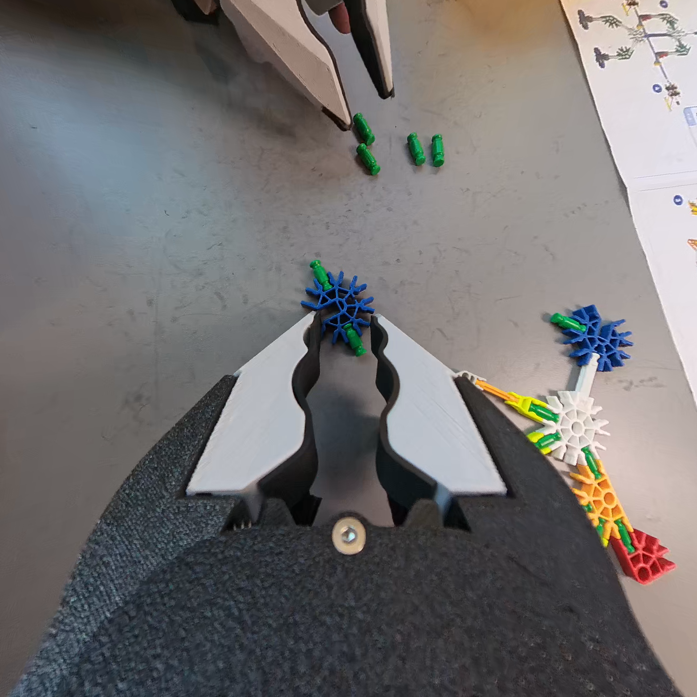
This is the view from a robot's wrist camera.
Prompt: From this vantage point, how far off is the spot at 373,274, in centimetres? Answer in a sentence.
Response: The spot at 373,274 is at a depth of 16.2 cm.

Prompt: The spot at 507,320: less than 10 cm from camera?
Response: no

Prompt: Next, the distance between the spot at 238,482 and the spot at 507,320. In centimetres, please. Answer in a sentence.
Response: The straight-line distance between the spot at 238,482 and the spot at 507,320 is 15.9 cm.

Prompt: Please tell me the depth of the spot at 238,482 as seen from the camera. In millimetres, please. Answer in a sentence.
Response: From where the picture was taken, the spot at 238,482 is about 64 mm away.

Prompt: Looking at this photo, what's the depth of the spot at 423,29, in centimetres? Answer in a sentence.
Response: The spot at 423,29 appears at a camera distance of 18.9 cm.

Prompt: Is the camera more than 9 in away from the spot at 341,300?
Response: no

